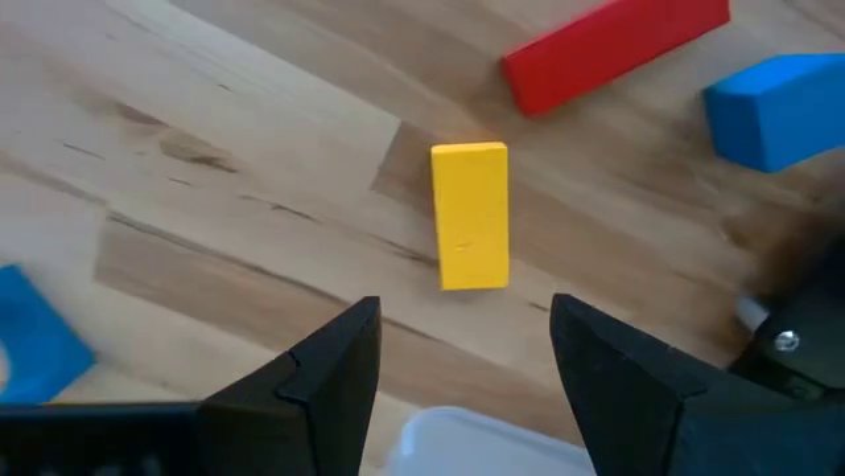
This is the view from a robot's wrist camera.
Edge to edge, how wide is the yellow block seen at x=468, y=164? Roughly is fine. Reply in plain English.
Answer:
About 1 inch, judging by the image.
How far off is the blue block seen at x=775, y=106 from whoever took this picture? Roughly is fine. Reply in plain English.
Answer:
It's 6 inches away.
